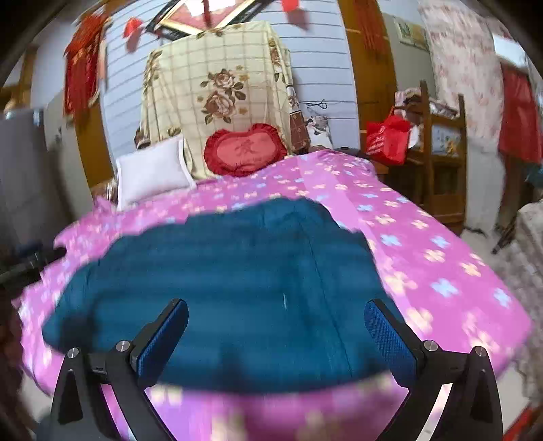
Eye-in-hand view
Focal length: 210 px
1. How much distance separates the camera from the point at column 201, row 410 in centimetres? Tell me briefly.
Maybe 15.0 cm.
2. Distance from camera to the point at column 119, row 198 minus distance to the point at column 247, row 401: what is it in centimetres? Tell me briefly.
66.3 cm, approximately.
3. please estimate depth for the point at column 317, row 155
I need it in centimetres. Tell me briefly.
The depth is 97.1 cm.
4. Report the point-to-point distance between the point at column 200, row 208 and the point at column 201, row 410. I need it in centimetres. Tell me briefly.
Looks like 56.4 cm.
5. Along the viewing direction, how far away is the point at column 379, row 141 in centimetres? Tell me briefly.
That's 97.9 cm.
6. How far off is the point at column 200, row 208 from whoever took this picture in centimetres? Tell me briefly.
Around 62.1 cm.
